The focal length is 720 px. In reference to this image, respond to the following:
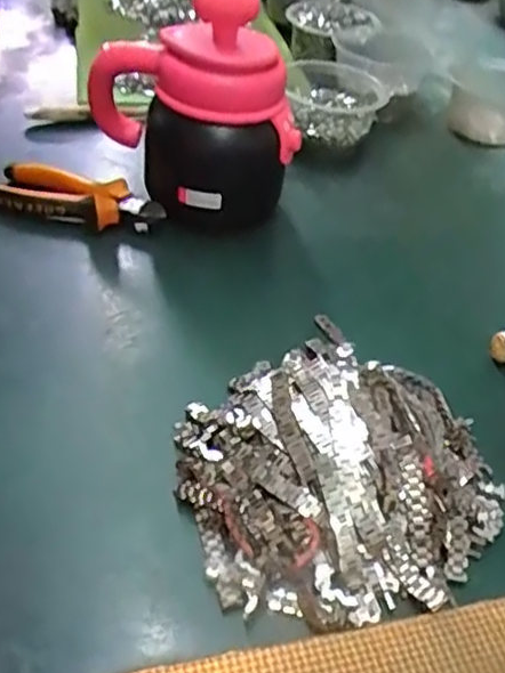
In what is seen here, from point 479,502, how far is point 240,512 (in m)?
0.139

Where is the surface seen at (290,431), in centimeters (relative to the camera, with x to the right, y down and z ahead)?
(2.1, 5.2, 39.5)

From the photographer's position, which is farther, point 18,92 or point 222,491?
point 18,92

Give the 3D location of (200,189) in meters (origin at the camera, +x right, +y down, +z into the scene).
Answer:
(-0.041, -0.117, 0.574)

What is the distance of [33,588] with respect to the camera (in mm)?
357

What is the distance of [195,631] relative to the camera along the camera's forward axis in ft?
1.155

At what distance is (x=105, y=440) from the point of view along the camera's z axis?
0.426 meters

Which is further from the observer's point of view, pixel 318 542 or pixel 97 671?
pixel 318 542

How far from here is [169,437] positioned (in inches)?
16.96

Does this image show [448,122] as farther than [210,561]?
Yes

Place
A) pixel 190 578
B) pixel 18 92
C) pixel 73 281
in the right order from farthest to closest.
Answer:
pixel 18 92 → pixel 73 281 → pixel 190 578

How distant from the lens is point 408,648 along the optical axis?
0.344 meters

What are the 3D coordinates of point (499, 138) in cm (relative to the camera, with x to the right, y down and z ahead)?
(26.3, -21.1, 76.1)

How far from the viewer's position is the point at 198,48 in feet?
1.673

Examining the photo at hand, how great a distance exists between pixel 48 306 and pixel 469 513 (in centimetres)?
30.8

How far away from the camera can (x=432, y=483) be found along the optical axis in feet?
1.281

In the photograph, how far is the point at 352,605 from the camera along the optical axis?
0.359 metres

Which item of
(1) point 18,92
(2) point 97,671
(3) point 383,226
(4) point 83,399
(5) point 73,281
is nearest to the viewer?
(2) point 97,671

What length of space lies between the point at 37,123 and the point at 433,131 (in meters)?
0.415

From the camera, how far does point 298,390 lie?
1.383 feet

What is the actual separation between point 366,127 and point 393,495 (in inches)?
17.38

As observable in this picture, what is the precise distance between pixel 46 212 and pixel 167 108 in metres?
0.129

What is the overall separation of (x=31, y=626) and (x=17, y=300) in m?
0.240
